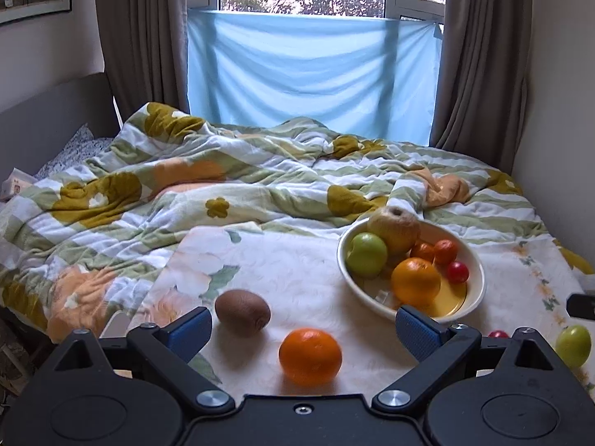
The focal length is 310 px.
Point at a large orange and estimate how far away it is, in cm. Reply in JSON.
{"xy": [311, 356], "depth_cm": 25.4}
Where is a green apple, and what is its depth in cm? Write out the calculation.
Pixel: (368, 250)
Edges: (360, 275), (374, 234)
Span in pixels = √((374 − 360)² + (275 − 234)²) = 43 px
True span ≈ 5.2 cm
Depth = focal length × true span ÷ span in pixels = 310 × 5.2 ÷ 43 = 37.5 cm
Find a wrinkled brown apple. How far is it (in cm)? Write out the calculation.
Pixel: (398, 226)
Edges: (379, 208), (412, 246)
Span in pixels = √((412 − 379)² + (246 − 208)²) = 50 px
True span ≈ 6.5 cm
Depth = focal length × true span ÷ span in pixels = 310 × 6.5 ÷ 50 = 40.3 cm
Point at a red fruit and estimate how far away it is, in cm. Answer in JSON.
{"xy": [457, 273], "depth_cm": 36.2}
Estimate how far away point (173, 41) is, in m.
1.123
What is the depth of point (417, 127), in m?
1.482
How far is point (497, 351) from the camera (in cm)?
8.2
